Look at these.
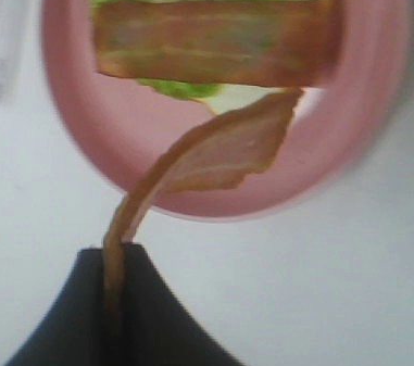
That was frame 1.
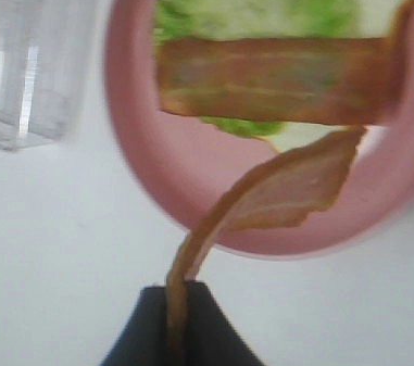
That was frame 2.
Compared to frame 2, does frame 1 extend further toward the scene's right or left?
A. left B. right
B.
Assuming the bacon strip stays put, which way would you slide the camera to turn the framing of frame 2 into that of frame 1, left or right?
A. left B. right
B.
